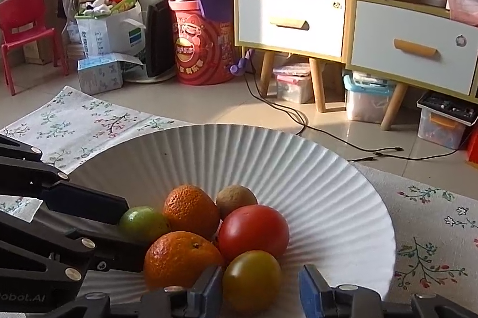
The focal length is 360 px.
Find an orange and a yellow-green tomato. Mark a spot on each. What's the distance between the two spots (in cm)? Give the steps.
Orange: pixel (176, 259), depth ≈ 16.1 cm
Yellow-green tomato: pixel (253, 274), depth ≈ 16.1 cm
Gap in the image plane ≈ 3.6 cm
Depth gap = 16.1 - 16.1 = 0.0 cm
Distance = √(gap in the image plane² + depth gap²) = √(3.6² + 0.0²) = 3.6 cm
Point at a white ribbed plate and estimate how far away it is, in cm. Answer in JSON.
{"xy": [341, 227], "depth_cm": 19.9}
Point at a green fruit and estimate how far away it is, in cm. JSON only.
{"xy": [142, 224], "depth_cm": 18.6}
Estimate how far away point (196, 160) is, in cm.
25.6
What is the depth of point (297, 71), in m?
1.119
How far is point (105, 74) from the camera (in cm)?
129.7
